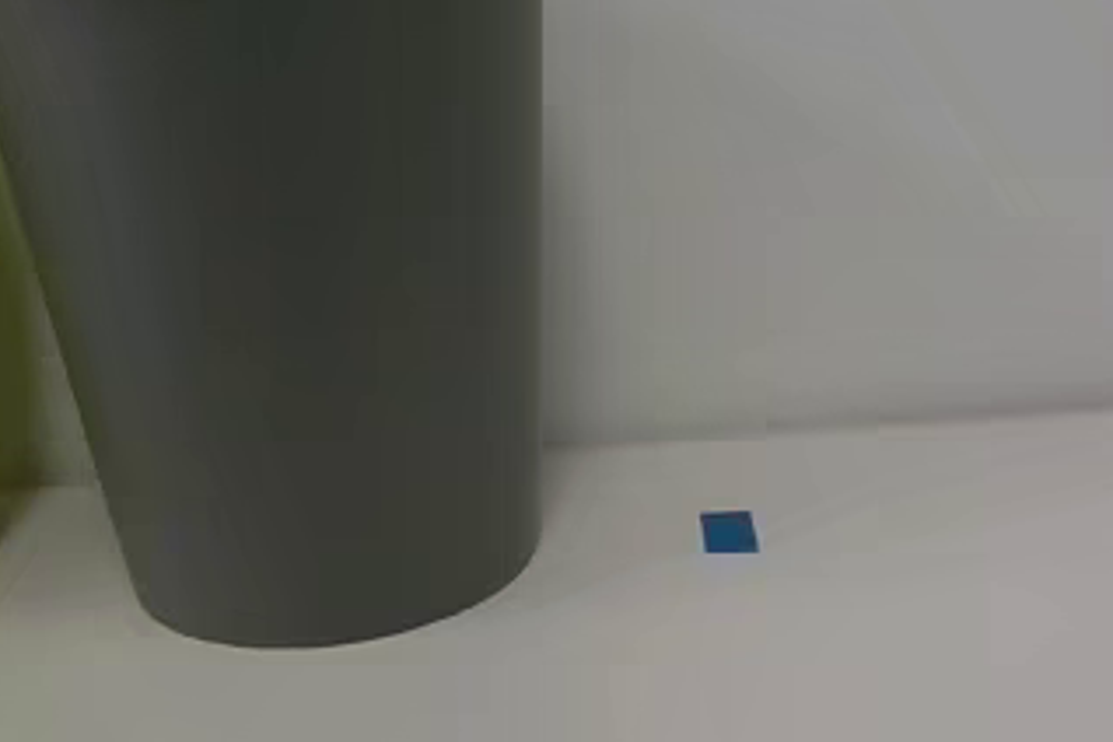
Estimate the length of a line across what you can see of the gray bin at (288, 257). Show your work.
Real size ≈ 16.1 cm
Opposite edges: (59, 321), (537, 253)
Size in the image = √((537 - 59)² + (321 - 253)²) = 483 px
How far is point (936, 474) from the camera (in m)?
0.540
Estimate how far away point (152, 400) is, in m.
0.442
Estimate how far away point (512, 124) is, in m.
0.436
